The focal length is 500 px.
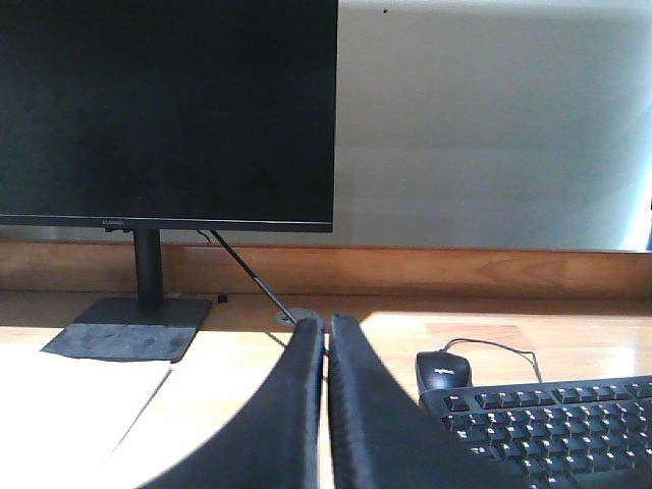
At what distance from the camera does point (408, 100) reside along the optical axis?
132.5 centimetres

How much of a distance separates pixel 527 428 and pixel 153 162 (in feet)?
1.644

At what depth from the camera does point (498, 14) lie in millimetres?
1283

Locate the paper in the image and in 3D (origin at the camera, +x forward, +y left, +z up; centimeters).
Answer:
(61, 402), at (52.1, 27.6, -18.4)

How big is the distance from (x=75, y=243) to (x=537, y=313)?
2.444 ft

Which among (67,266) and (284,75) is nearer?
(284,75)

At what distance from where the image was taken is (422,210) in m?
1.405

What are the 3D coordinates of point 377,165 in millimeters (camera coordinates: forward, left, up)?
(1370, -132, 163)

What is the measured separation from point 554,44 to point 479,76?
202mm

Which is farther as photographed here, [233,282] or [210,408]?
[233,282]

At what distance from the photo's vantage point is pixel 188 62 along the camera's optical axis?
59.3cm

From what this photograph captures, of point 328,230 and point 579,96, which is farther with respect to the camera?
point 579,96

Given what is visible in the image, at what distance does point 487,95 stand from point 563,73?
20.0cm

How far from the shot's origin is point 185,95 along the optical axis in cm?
60.0

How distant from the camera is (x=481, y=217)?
1.412 metres

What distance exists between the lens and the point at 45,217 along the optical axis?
61.9 cm

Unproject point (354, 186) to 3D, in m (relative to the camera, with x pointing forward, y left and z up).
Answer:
(1.386, -0.069, 0.106)

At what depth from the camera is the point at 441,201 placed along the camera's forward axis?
4.586ft
